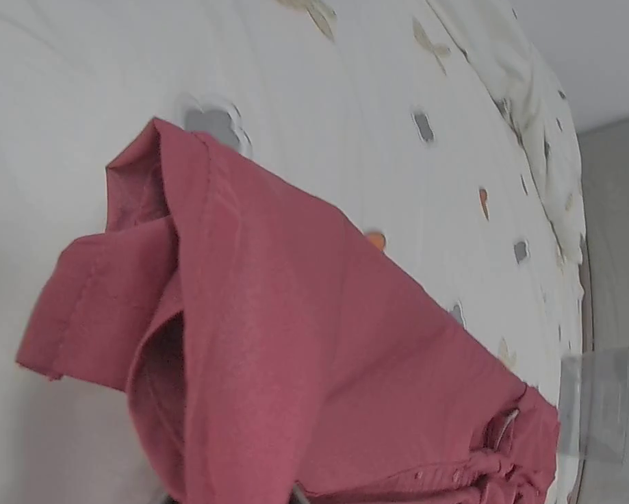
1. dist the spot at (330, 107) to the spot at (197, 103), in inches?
4.4 in
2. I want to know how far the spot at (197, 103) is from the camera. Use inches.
6.7 in
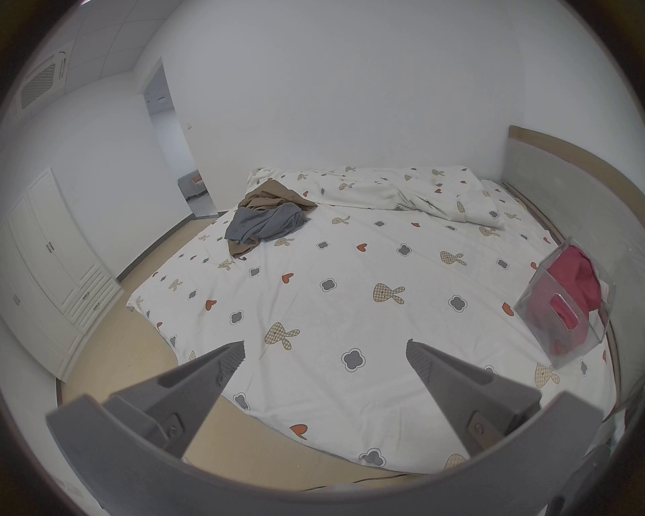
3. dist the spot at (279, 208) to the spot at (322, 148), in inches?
31.4 in
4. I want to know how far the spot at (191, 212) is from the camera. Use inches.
103.9 in
